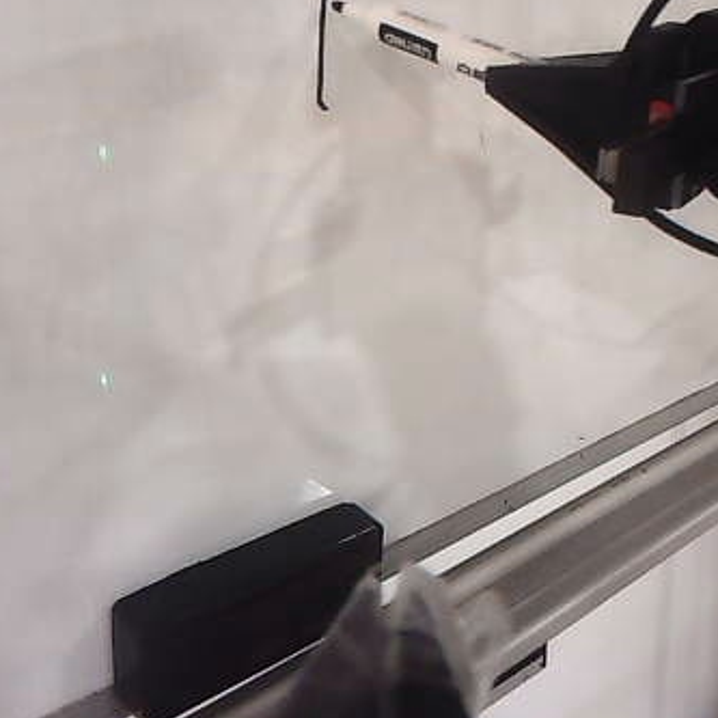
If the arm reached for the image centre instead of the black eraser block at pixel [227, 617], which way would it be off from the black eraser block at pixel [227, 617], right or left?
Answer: Right.
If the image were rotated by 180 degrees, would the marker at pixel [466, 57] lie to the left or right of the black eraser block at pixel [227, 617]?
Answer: Left.
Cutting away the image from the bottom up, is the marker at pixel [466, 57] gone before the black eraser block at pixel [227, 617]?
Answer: No.
